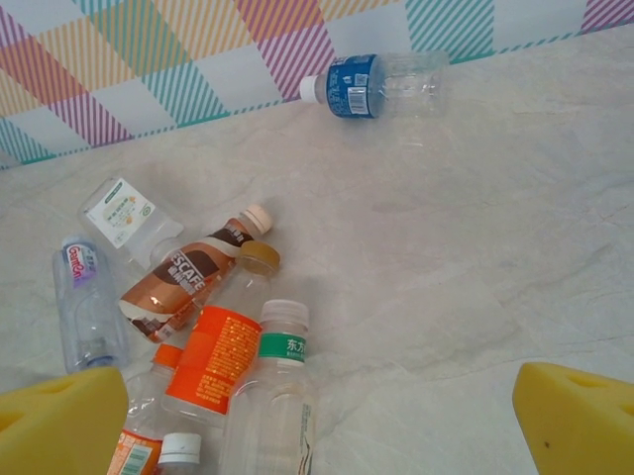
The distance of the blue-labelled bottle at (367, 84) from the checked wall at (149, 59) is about 28.9 cm.
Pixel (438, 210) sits 36.3 cm from the camera.
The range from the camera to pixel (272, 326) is 31.2 cm.
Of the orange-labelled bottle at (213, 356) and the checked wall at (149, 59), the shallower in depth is the orange-labelled bottle.
